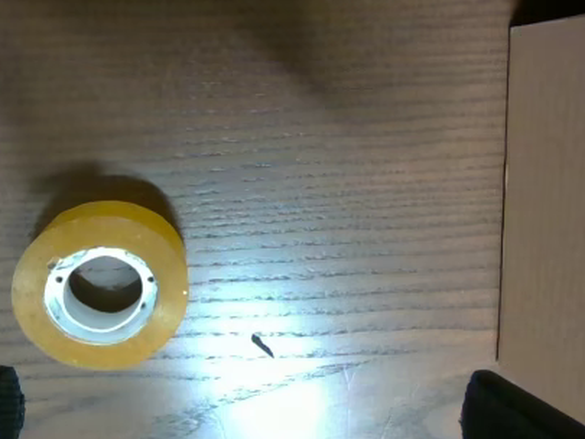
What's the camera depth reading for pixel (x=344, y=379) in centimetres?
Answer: ~19.5 centimetres
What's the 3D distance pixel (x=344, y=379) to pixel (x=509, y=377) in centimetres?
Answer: ~6.7 centimetres
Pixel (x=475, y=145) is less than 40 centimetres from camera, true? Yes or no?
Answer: Yes
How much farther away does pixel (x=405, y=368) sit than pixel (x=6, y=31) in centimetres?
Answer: ~6.9 centimetres
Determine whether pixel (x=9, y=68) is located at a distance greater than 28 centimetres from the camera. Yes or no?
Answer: No
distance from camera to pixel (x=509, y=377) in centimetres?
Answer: ~20.0 centimetres
